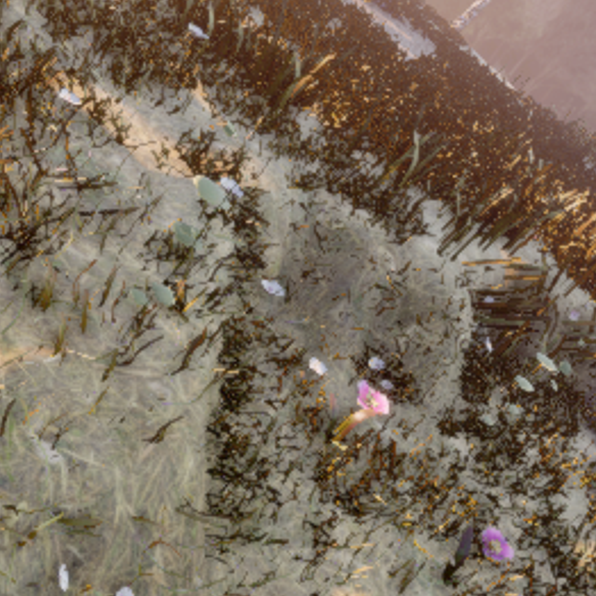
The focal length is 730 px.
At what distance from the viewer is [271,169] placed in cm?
893

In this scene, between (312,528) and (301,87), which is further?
(301,87)

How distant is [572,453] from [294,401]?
225 inches

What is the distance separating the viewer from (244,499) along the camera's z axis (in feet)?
19.6

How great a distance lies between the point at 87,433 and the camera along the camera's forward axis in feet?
13.1

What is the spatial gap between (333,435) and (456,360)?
2.86 m

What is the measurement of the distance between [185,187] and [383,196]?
4.28 m

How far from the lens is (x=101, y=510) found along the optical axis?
386cm

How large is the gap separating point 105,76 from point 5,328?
4.40 meters

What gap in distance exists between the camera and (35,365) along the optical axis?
13.7 ft

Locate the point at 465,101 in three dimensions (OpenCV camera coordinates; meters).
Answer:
(4.67, -5.42, 21.98)

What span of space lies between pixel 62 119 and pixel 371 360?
4.28 m

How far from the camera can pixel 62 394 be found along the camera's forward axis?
161 inches

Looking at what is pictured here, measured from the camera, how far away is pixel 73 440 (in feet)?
12.8

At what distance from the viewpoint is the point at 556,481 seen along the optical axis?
911cm

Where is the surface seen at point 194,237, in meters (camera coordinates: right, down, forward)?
(-0.59, -0.31, 4.12)

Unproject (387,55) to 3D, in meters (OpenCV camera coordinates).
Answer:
(2.19, -5.96, 19.52)

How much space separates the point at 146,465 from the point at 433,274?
6553mm

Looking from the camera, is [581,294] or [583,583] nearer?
[583,583]

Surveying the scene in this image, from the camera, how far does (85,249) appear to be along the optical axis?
5420mm

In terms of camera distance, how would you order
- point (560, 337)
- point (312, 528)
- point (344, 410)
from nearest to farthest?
point (312, 528)
point (344, 410)
point (560, 337)

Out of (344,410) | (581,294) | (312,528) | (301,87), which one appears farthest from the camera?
(581,294)

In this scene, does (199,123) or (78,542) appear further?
(199,123)
